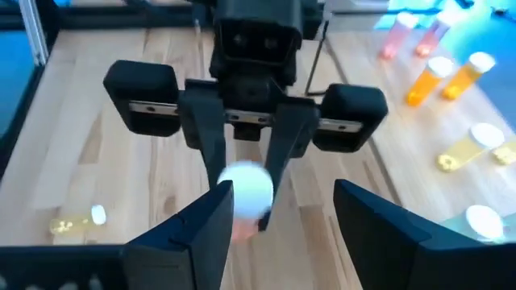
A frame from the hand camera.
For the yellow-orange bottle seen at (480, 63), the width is 0.024 m.
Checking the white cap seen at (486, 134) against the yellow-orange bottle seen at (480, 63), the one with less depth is the white cap.
